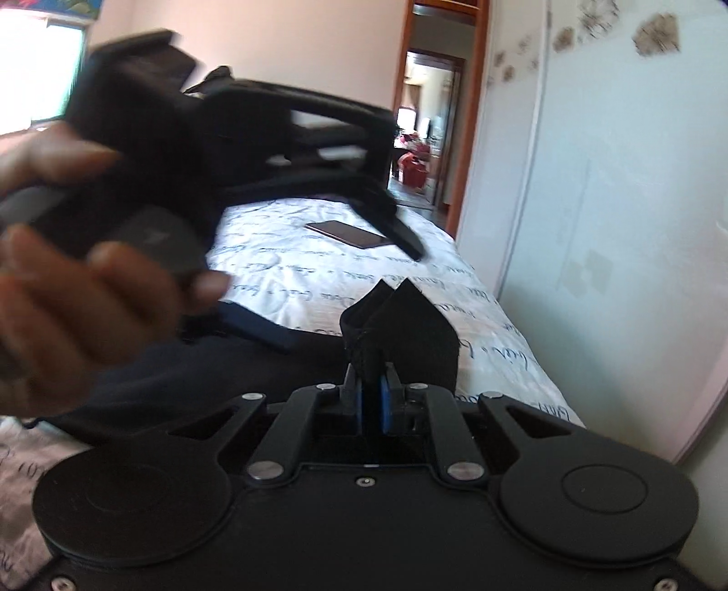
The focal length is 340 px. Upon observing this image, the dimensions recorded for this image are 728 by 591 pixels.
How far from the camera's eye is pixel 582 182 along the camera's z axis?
1.961 ft

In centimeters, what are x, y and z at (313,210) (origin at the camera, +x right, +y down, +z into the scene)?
(-11.9, -18.4, 72.0)

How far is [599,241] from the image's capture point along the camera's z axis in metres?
0.541

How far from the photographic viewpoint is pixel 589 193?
57.2 centimetres

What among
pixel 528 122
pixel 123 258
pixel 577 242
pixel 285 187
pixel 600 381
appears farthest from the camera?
pixel 528 122

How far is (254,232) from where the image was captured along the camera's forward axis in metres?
0.544

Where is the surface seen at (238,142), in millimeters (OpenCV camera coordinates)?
(-46, -54, 105)

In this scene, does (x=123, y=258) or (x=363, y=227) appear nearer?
(x=123, y=258)

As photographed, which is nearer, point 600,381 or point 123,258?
point 123,258

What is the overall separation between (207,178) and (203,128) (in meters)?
0.018

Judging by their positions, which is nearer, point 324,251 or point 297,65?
point 324,251

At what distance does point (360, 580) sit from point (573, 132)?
33.95 inches

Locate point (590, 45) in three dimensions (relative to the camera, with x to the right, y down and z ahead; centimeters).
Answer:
(50.7, -56.8, 48.0)

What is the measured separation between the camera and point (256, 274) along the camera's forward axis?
0.388m

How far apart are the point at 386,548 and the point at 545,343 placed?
79.7 cm

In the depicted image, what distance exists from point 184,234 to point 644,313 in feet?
1.922

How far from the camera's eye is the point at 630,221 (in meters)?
0.447

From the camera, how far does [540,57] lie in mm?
720

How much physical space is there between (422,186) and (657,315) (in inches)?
170.11

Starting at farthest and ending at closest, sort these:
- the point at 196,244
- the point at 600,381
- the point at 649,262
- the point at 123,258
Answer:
the point at 600,381 > the point at 649,262 > the point at 196,244 > the point at 123,258

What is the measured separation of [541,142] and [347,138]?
2.919 ft

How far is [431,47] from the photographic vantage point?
313.5cm

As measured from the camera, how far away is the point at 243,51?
2131 mm
